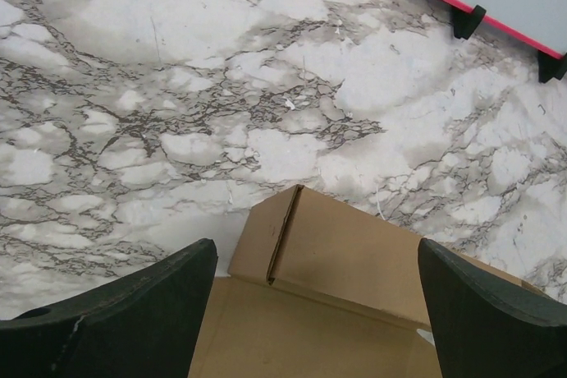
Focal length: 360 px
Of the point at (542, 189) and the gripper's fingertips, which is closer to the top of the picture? the point at (542, 189)
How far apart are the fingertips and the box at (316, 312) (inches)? 5.6 inches
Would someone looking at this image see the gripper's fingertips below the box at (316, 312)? no
